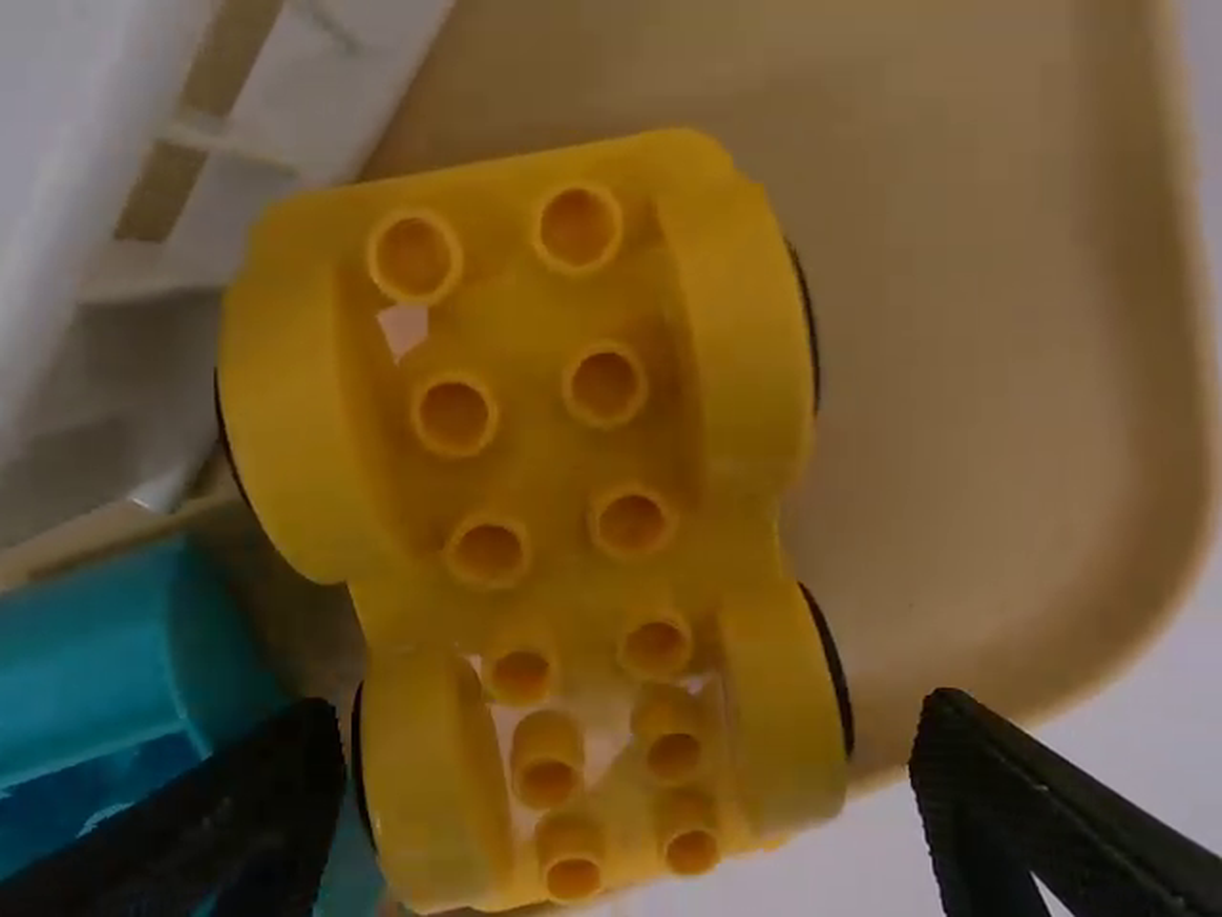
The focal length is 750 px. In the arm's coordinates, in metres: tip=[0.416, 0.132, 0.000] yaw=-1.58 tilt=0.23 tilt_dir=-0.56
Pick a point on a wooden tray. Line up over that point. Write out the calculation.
Wooden tray: at (974, 287)
Going straight down, the gripper lands at: (631, 736)
Gap right in the picture ≈ 0.052 m
Gap up in the picture ≈ 0.054 m
Picture right, in the arm's axes = (cos(yaw), sin(yaw)) = (cos(-1.58), sin(-1.58)) = (-0.009, -1.000)
Picture up, in the arm's axes = (-sin(yaw), cos(yaw)) = (1.000, -0.009)
Move = gap right × picture right + gap up × picture up = 0.052 × (-0.009, -1.000) + 0.054 × (1.000, -0.009) = (0.054, -0.052) m
Goal = tip + move = (0.416, 0.132) + (0.054, -0.052) = (0.470, 0.080) m
Length of the move = √(0.054² + (-0.052)²) = 0.075 m
Already lined up (within 0.02 m)? 0.075 ≥ 0.02, so no
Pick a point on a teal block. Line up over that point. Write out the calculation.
Teal block: at (115, 652)
Going straight down, the gripper lands at: (631, 736)
Gap right in the picture ≈ -0.060 m
Gap up in the picture ≈ 0.014 m
Picture right, in the arm's axes = (cos(yaw), sin(yaw)) = (cos(-1.58), sin(-1.58)) = (-0.009, -1.000)
Picture up, in the arm's axes = (-sin(yaw), cos(yaw)) = (1.000, -0.009)
Move = gap right × picture right + gap up × picture up = -0.060 × (-0.009, -1.000) + 0.014 × (1.000, -0.009) = (0.015, 0.060) m
Goal = tip + move = (0.416, 0.132) + (0.015, 0.060) = (0.431, 0.192) m
Length of the move = √(0.015² + 0.060²) = 0.062 m
Already lined up (within 0.02 m)? 0.062 ≥ 0.02, so no
